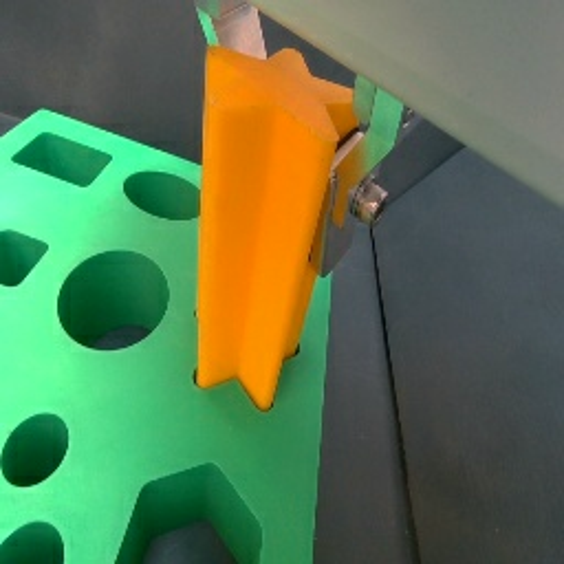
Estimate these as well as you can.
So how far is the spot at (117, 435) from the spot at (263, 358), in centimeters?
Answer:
Roughly 6.3 cm in a straight line.
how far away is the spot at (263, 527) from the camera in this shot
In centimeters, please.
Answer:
About 12.8 cm.
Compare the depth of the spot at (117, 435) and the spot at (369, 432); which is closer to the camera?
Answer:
The spot at (117, 435) is the nearer one.
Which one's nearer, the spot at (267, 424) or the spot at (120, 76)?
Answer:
The spot at (267, 424) is closer.
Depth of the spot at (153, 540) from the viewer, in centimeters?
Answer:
The camera is 15.6 cm from the spot at (153, 540).
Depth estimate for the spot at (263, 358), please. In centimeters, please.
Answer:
Estimated at 14.2 cm.
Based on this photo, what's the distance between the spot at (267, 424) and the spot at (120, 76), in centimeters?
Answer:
Roughly 28.1 cm in a straight line.
